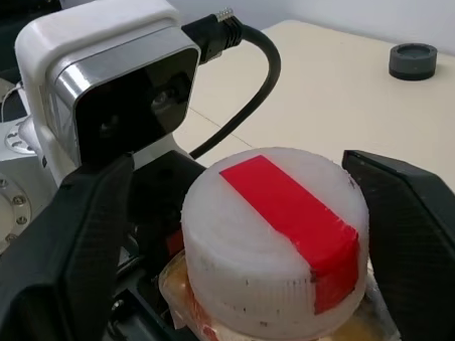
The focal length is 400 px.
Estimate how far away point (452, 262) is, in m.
0.061
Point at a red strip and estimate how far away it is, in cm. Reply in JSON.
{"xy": [322, 238], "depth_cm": 7.8}
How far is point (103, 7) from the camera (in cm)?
12.1
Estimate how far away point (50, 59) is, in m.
0.108
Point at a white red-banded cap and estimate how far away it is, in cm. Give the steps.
Pixel: (276, 218)
Edges: (185, 245), (366, 245)
Span in pixels = 366 - 185 = 181 px
True span ≈ 3.8 cm
Distance = focal length · true span / span in pixels = 400 · 3.8 / 181 = 8.4 cm
